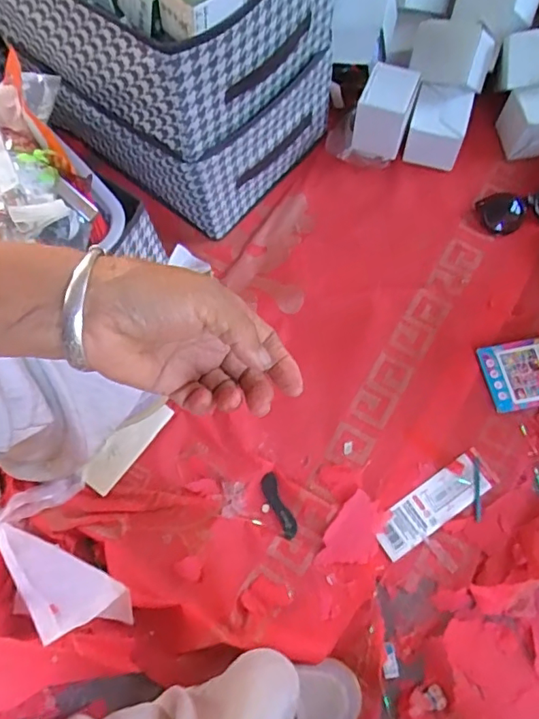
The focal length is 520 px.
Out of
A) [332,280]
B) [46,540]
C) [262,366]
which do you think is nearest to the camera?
[262,366]

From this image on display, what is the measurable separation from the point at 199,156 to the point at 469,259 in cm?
42.0

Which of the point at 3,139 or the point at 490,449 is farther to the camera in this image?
the point at 490,449

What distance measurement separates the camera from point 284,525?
64.5 centimetres

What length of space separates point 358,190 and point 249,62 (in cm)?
29.1

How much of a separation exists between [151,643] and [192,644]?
0.06 meters

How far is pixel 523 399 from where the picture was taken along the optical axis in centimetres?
68.3

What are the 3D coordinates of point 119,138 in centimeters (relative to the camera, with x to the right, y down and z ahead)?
(-20.7, -30.4, 71.3)

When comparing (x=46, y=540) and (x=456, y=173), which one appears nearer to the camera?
(x=46, y=540)

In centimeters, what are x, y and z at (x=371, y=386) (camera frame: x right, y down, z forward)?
(14.0, 3.7, 70.7)

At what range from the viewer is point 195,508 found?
2.122ft

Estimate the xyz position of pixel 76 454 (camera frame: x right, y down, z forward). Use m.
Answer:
(-0.222, 0.109, 0.597)

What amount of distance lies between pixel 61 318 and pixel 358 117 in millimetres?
670

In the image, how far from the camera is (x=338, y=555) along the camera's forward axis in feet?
2.06

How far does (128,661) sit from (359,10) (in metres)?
0.93

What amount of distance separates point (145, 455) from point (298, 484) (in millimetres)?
203

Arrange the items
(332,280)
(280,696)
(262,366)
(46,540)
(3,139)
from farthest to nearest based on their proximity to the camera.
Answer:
(332,280), (46,540), (3,139), (280,696), (262,366)

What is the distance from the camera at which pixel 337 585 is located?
615mm

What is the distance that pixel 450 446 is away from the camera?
671 millimetres

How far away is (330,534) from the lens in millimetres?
639

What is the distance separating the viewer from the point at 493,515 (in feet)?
2.09

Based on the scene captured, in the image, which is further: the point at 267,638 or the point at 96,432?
the point at 96,432

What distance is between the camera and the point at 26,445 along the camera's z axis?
1.847 feet
